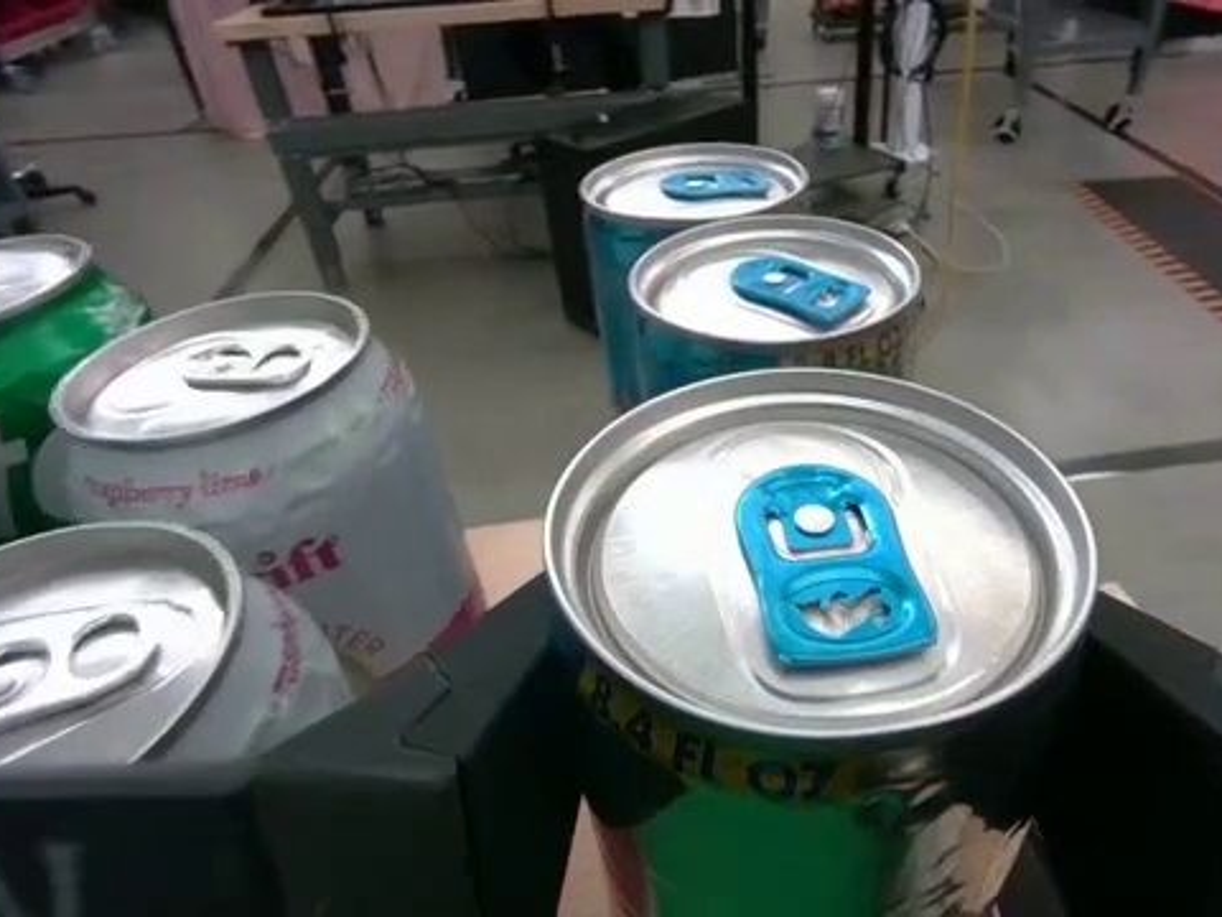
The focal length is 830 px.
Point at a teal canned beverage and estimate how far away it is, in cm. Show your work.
Position in the image: (821, 543)
Endpoints: (566, 643), (1078, 643)
Apparent size = 1078 − 566 = 512 px
Physical size ≈ 4.5 cm
Depth = focal length × physical size ÷ apparent size = 830 × 4.5 ÷ 512 = 7.3 cm
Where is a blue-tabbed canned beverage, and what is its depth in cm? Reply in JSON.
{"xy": [663, 189], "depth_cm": 18.6}
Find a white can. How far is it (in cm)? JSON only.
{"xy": [238, 421], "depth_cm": 13.8}
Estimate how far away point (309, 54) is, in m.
2.66
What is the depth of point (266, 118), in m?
2.40
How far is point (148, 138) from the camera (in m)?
4.03
